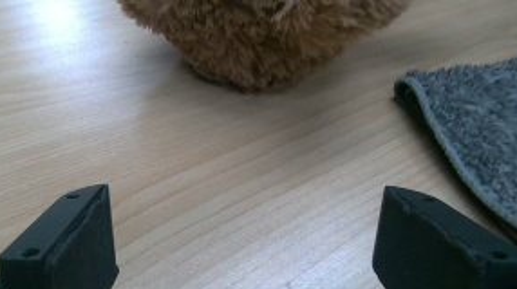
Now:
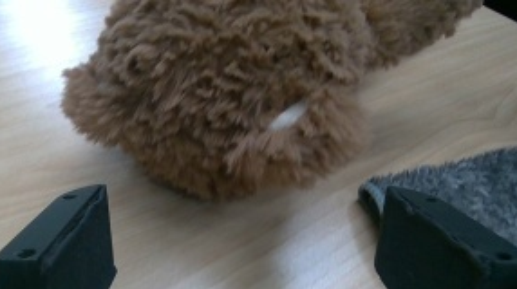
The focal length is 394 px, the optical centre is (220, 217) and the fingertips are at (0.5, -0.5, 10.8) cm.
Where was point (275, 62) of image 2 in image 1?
out of view
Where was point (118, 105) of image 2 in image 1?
out of view
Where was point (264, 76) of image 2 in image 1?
out of view
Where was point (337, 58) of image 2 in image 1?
out of view
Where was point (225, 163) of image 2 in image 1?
[272, 23]
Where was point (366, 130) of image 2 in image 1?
out of view
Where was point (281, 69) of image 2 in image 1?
out of view
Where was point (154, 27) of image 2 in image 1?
out of view
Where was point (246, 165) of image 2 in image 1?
[293, 21]
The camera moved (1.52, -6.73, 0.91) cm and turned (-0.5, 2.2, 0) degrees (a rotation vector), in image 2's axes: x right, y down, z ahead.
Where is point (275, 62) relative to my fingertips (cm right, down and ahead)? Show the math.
Match in image 1: out of view, so can't triangulate
Depth by eye ~ 15.9 cm
Right of the camera = (x - centre x) * depth / focal length = (275 - 220) * 15.9 / 394 = 2.2 cm
Down from the camera = (y - centre y) * depth / focal length = (62 - 217) * 15.9 / 394 = -6.3 cm
Offset = (right, down, depth) - fingertips = (2.2, -6.3, 15.9) - (0.5, -0.5, 10.8) = (1.7, -5.8, 5.1) cm
Would closing now pinch that exact spot? no
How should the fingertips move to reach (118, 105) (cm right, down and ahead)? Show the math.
Match in image 1: out of view, so can't triangulate
Depth by eye ~ 18.3 cm
Right of the camera = (x - centre x) * depth / focal length = (118 - 220) * 18.3 / 394 = -4.7 cm
Down from the camera = (y - centre y) * depth / focal length = (105 - 217) * 18.3 / 394 = -5.2 cm
Offset = (right, down, depth) - fingertips = (-4.7, -5.2, 18.3) - (0.5, -0.5, 10.8) = (-5.2, -4.7, 7.5) cm
Would closing now pinch that exact spot? no
